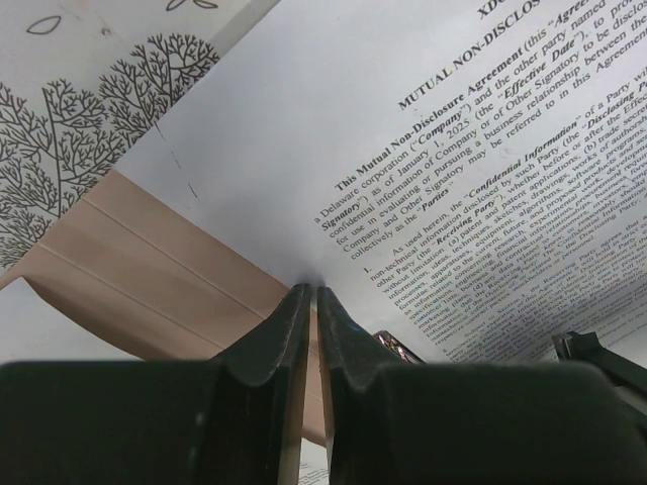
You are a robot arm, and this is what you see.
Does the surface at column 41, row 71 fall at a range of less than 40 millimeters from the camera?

no

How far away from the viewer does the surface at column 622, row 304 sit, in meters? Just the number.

0.194

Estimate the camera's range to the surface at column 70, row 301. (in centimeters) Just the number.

13.0

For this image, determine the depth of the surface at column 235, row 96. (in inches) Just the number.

4.0

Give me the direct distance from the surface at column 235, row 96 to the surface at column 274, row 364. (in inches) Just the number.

2.7

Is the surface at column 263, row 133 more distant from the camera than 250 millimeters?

no

